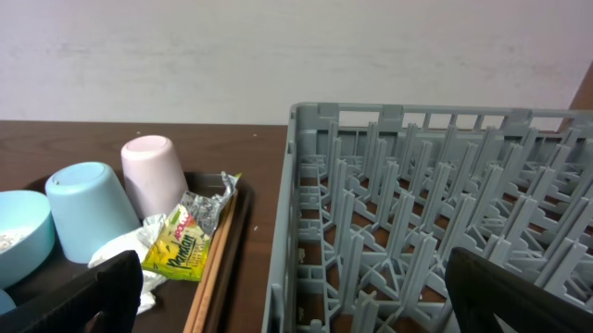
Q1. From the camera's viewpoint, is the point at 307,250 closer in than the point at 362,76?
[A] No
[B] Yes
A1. B

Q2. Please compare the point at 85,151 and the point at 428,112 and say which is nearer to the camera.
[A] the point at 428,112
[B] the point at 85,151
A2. A

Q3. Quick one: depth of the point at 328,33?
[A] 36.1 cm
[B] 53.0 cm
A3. B

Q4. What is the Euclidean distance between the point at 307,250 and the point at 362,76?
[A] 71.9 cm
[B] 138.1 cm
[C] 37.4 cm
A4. C

